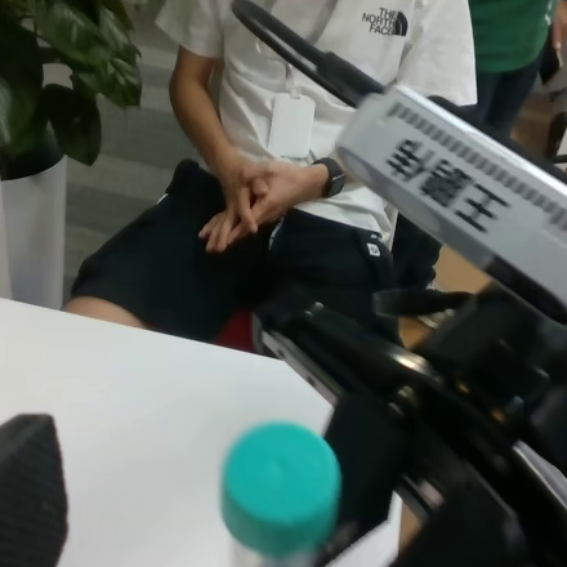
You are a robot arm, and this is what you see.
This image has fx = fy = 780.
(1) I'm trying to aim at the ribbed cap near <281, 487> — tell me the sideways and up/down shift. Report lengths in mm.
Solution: 14 millimetres to the left; 11 millimetres down
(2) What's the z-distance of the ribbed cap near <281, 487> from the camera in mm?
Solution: 136 millimetres
